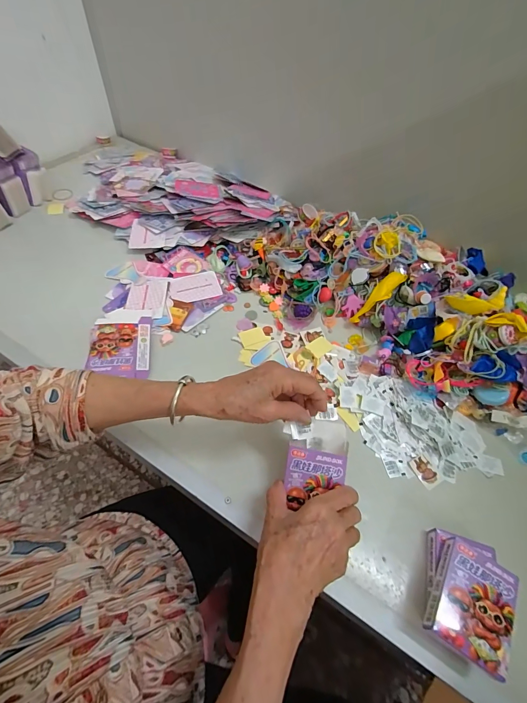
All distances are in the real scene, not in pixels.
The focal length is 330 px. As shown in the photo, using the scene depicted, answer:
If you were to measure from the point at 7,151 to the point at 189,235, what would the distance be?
356mm

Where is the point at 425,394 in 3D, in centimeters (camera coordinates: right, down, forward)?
(23.8, 6.3, 48.1)

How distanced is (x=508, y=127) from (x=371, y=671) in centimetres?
117.2

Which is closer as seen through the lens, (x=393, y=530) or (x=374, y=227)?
(x=393, y=530)

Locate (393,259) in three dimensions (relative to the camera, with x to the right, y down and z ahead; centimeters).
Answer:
(22.2, -15.6, 55.7)

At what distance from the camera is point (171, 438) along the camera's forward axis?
0.436 metres

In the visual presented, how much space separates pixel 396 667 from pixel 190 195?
114.3 centimetres

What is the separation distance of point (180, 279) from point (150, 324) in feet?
0.383

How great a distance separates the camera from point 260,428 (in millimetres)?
462

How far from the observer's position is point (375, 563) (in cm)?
36.8

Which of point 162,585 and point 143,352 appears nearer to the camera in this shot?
point 162,585

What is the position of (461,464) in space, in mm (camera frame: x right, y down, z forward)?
(266, 152, 441)

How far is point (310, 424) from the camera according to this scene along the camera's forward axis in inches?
14.57

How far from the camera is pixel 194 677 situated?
346 mm

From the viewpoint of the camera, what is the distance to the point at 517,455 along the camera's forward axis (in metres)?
0.452

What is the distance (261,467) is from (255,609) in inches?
6.90

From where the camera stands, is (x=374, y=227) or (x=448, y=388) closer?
(x=448, y=388)

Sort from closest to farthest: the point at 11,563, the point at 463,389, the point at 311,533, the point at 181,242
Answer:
the point at 11,563 < the point at 311,533 < the point at 463,389 < the point at 181,242

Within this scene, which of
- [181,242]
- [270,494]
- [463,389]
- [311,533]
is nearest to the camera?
[311,533]

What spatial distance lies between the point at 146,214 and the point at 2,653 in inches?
26.02

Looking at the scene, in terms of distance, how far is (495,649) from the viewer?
0.296 meters

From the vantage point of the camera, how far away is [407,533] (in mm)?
385

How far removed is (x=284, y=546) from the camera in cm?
28.7
